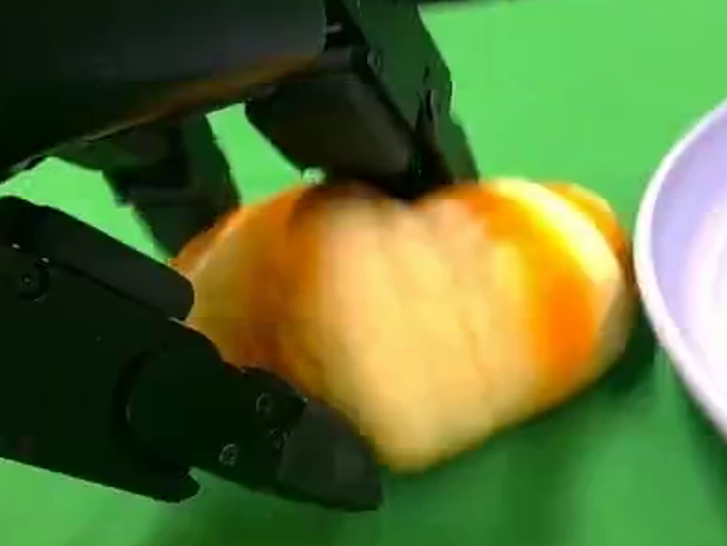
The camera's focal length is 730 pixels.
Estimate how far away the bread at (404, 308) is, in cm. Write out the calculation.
True size ≈ 5.1 cm
Endpoints: (401, 201), (410, 470)
Size in pixels = √((410 - 401)² + (470 - 201)²) = 269 px
Depth = focal length × true size / size in pixels = 730 × 5.1 / 269 = 13.8 cm
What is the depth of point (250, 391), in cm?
11.4
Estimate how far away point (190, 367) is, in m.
0.108
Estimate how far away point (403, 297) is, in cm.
13.3
